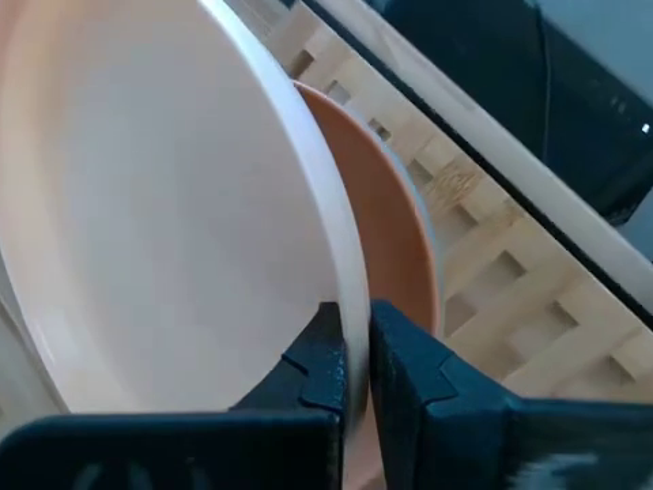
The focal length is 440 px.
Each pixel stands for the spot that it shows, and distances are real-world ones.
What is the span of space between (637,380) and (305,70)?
7.50 inches

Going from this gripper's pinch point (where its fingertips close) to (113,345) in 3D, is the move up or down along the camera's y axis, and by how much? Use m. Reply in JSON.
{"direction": "down", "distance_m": 0.020}

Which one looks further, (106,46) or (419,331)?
(106,46)

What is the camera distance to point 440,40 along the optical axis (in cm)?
68.1

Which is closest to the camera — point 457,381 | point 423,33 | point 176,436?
point 176,436

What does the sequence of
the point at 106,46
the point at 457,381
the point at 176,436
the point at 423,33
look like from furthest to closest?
the point at 423,33 → the point at 106,46 → the point at 457,381 → the point at 176,436

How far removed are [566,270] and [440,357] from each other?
0.12 metres

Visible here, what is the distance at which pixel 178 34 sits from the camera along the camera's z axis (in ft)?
0.38

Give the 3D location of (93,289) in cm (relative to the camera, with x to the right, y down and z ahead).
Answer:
(-9.2, 1.7, 17.0)

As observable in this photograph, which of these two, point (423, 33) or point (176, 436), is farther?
point (423, 33)

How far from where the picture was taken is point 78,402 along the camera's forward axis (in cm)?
16.4

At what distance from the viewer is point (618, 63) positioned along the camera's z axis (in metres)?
0.88

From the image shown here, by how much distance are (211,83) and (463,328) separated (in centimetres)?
13.8

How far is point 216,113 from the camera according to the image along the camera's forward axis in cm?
11.7

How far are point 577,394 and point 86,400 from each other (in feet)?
0.62

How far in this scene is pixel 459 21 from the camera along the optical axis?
0.67 m

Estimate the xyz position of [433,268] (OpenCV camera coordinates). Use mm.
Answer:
(36, 8, 150)

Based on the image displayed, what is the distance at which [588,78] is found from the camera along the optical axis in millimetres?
615

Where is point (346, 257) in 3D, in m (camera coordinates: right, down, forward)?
(0.004, 0.003, 0.088)

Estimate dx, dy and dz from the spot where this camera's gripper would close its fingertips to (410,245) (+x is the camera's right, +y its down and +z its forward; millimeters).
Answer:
(21, -19, 42)

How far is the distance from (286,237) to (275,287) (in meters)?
0.02

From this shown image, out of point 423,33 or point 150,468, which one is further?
point 423,33

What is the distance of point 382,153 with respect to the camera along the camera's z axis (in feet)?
0.49

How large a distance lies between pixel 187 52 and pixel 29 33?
6.9 cm

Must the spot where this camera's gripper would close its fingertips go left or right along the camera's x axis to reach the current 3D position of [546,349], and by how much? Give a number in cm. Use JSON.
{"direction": "right", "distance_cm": 8.0}

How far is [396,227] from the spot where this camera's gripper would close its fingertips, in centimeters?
5.3

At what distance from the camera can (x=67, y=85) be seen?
148 mm
